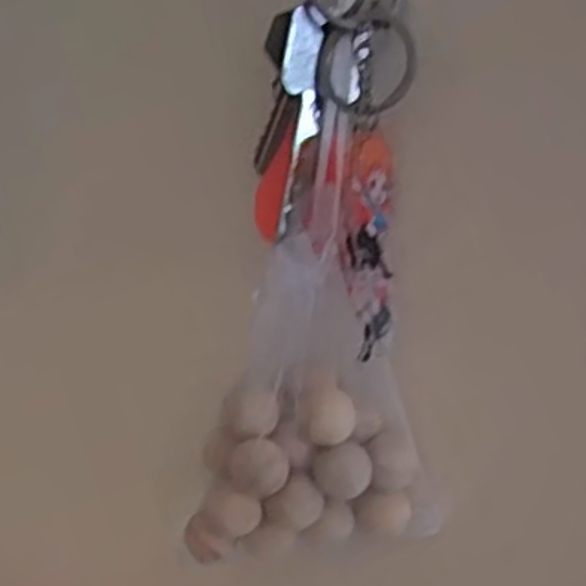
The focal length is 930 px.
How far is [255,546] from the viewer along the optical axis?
0.29 m

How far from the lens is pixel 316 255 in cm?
28.0

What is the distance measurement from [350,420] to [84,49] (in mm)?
327

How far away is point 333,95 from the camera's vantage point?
0.28 m

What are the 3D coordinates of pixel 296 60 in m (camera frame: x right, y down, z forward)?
(0.001, -0.070, 0.282)

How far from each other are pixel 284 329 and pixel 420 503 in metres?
0.07

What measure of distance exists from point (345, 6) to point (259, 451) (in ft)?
0.44

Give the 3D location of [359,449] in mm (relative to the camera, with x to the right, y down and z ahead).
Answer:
(20, 48, 282)

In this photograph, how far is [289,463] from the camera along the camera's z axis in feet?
0.91

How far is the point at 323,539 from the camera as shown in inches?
11.40

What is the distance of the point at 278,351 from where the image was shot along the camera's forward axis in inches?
10.99

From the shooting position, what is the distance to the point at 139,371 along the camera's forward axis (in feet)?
1.83

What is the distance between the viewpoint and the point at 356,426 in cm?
28.1

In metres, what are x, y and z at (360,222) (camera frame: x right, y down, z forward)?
(0.019, -0.020, 0.270)

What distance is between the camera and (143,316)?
0.55 metres
